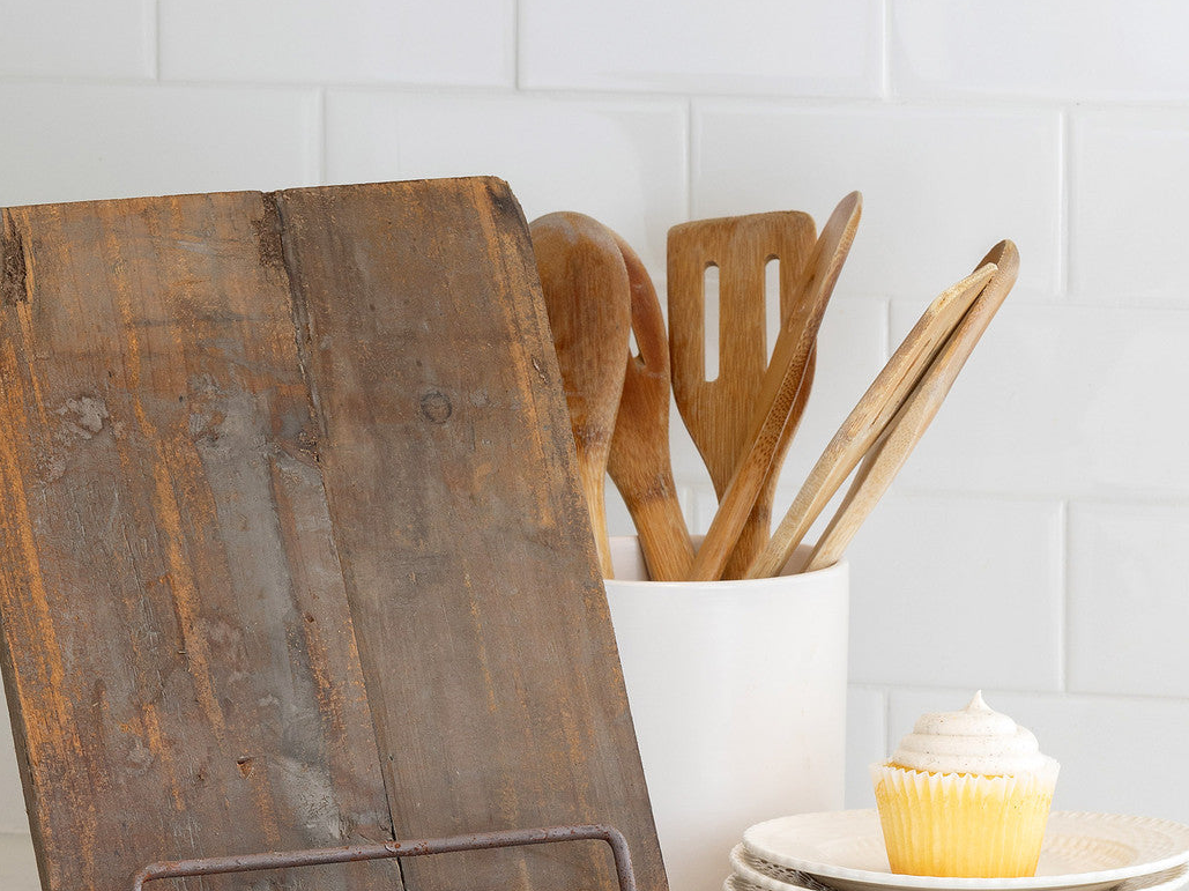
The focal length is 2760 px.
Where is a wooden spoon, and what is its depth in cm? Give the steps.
Position in the image: (780, 387)
Opposite edges: (708, 579), (855, 191)
Apparent size = √((855 - 708)² + (579 - 191)²) = 415 px
Physical size ≈ 18.3 cm
Distance from the camera = focal length · physical size / apparent size = 2760 · 18.3 / 415 = 121.7 cm
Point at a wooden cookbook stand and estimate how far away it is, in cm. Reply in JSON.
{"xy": [304, 630], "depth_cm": 109.4}
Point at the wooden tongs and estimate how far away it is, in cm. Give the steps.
Position in the image: (891, 416)
Opposite edges: (760, 578), (1013, 245)
Apparent size = √((1013 - 760)² + (578 - 245)²) = 418 px
Physical size ≈ 17.6 cm
Distance from the camera = focal length · physical size / apparent size = 2760 · 17.6 / 418 = 116.2 cm
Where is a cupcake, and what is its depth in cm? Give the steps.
Position in the image: (965, 796)
Opposite edges: (889, 855), (1037, 742)
Apparent size = √((1037 - 889)² + (855 - 742)²) = 186 px
Physical size ≈ 7.4 cm
Distance from the camera = focal length · physical size / apparent size = 2760 · 7.4 / 186 = 109.8 cm
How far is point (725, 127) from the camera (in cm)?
134.3
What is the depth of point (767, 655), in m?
1.179
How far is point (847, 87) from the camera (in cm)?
132.6
